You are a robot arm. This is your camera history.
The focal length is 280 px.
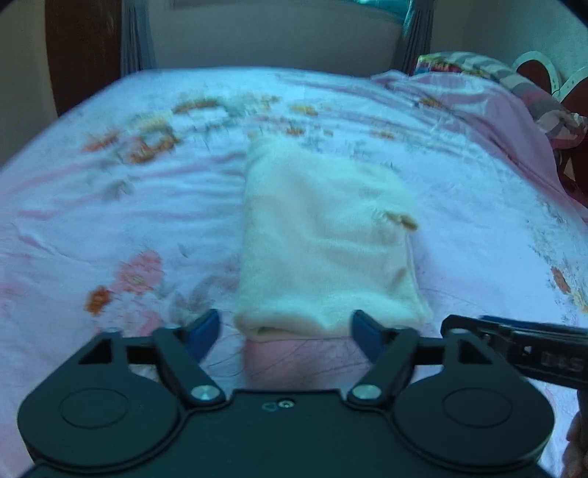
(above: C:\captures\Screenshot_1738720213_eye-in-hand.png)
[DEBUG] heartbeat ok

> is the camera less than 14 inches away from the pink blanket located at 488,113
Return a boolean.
False
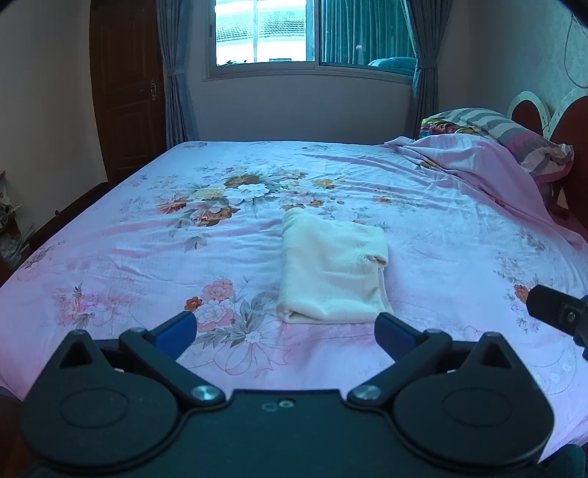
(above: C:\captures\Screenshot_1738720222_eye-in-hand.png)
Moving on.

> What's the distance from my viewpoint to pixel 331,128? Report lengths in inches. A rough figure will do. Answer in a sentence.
The distance between the lens and pixel 331,128 is 76 inches.
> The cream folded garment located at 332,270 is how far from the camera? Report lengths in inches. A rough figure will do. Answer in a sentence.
In this image, the depth of the cream folded garment located at 332,270 is roughly 18 inches.
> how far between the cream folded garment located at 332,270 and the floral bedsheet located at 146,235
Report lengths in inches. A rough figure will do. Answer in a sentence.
The 3D distance between the cream folded garment located at 332,270 and the floral bedsheet located at 146,235 comes to 18 inches.
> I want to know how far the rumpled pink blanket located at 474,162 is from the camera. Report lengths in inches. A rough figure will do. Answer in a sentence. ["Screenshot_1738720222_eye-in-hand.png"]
The range from the camera to the rumpled pink blanket located at 474,162 is 31 inches.
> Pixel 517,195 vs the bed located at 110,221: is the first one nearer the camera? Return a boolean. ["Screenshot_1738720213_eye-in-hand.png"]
False
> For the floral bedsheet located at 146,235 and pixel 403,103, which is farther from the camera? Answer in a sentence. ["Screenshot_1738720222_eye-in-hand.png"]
As for the floral bedsheet located at 146,235 and pixel 403,103, the farther away is pixel 403,103.
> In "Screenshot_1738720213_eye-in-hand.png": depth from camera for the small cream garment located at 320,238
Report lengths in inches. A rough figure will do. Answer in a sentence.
By my estimate, the small cream garment located at 320,238 is 11 inches from the camera.
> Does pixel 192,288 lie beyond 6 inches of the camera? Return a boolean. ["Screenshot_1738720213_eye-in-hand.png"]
True
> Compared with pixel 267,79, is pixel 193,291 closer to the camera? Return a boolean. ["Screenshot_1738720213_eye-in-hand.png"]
True
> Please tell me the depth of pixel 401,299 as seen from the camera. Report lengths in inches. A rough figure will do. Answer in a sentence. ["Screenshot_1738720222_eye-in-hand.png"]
The depth of pixel 401,299 is 17 inches.
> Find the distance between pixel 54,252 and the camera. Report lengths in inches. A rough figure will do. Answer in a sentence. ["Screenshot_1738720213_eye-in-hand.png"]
The estimated depth of pixel 54,252 from the camera is 10 inches.
